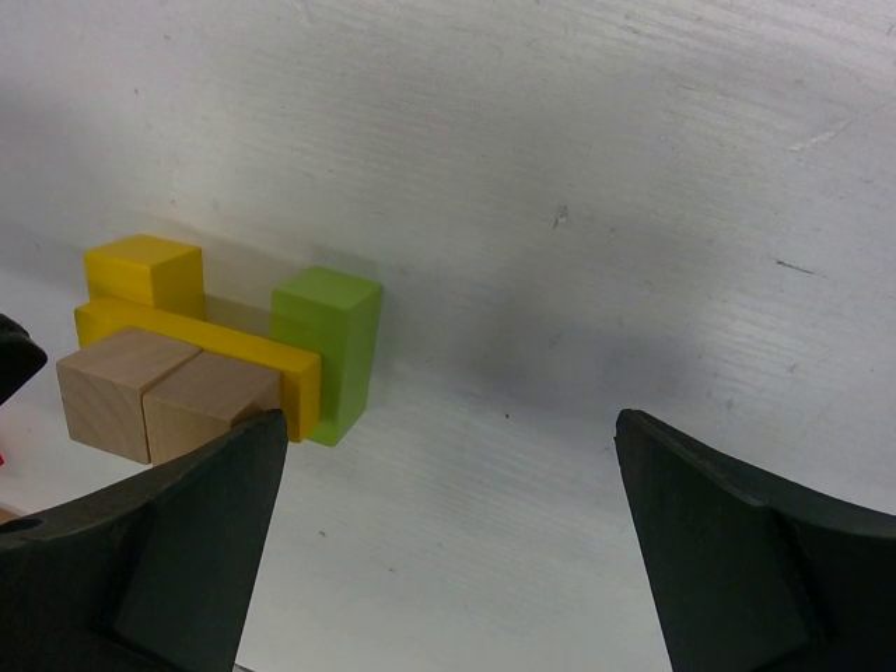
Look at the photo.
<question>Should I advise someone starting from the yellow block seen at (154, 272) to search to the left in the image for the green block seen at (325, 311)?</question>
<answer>no</answer>
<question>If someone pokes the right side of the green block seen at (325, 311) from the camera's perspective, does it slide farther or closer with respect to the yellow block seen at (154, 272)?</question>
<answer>closer</answer>
